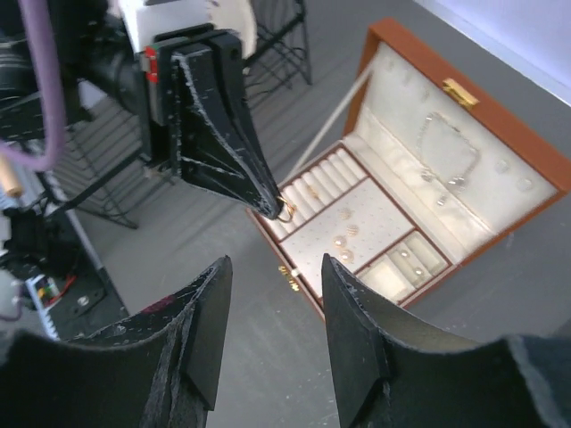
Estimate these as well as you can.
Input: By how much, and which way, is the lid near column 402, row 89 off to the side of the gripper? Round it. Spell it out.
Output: Right five inches.
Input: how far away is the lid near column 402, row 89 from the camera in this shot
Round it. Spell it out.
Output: Fifteen inches.
